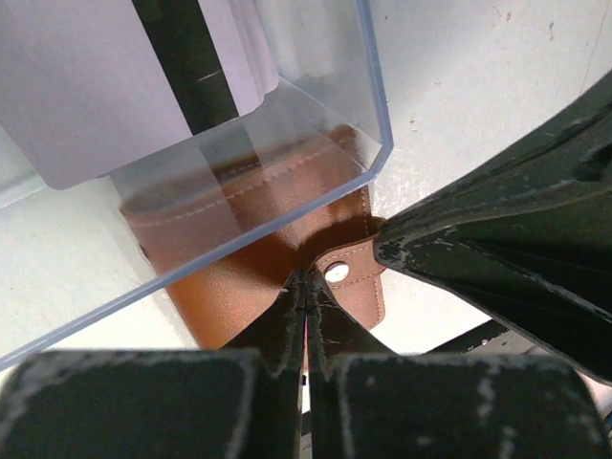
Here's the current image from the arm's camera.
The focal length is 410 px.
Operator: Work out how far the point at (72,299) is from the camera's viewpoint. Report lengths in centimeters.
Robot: 13.6 cm
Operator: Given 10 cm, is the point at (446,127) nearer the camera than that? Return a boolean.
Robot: False
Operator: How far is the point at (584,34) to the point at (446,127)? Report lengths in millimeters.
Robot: 73 mm
